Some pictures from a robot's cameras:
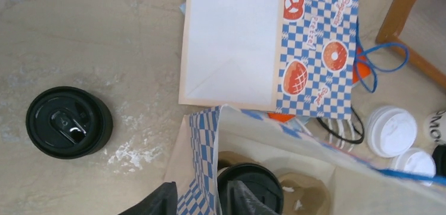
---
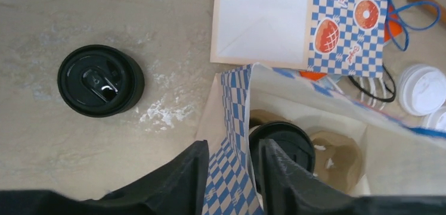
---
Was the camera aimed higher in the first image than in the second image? Yes
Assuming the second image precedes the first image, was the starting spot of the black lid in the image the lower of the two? No
